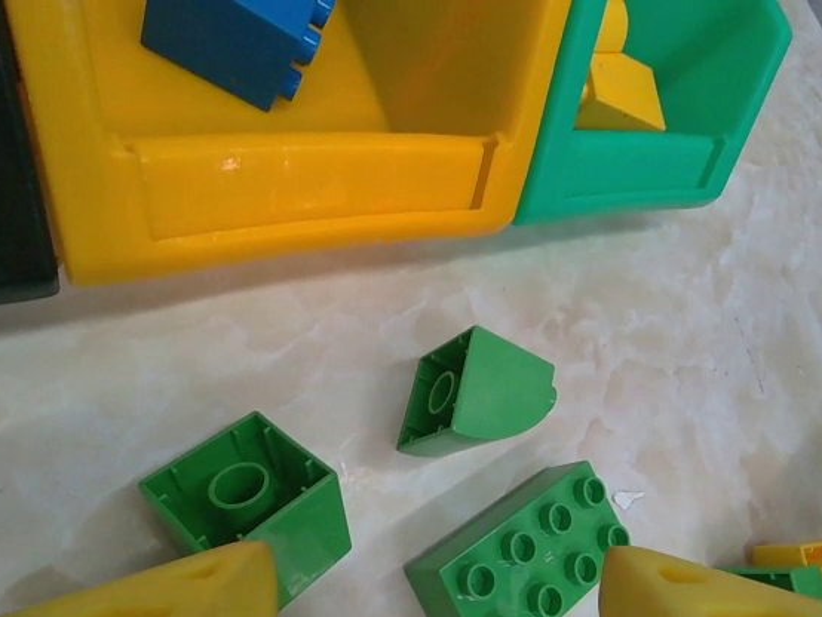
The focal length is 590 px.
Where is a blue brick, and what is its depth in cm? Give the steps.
Pixel: (244, 45)
Endpoints: (159, 54), (313, 54)
Size in the image = 313 - 159 = 154 px
True size ~ 4.4 cm
Depth = focal length * true size / size in the image = 590 * 4.4 / 154 = 16.9 cm
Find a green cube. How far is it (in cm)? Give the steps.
Pixel: (251, 482)
Endpoints: (201, 445), (316, 578)
Size in the image = sqrt((316 - 201)**2 + (578 - 445)**2) = 176 px
True size ~ 4.1 cm
Depth = focal length * true size / size in the image = 590 * 4.1 / 176 = 13.7 cm
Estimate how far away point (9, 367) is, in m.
0.130
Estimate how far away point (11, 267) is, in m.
0.105
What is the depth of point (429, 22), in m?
0.174
